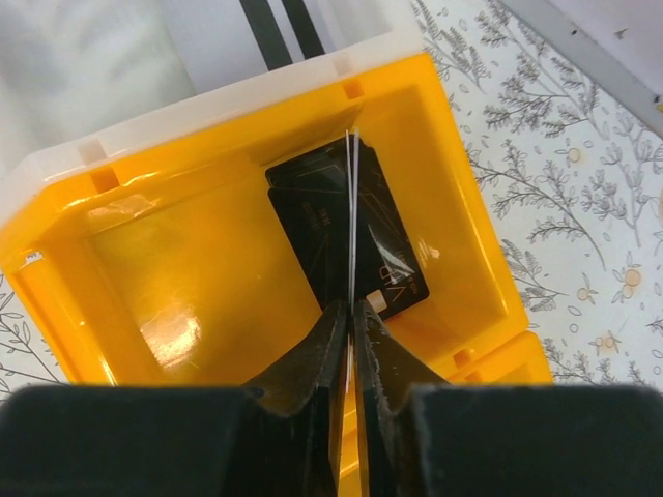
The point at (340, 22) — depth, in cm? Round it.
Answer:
~24 cm
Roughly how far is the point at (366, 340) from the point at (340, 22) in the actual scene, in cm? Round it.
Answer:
~20 cm
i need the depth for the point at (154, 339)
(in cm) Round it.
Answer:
~22 cm
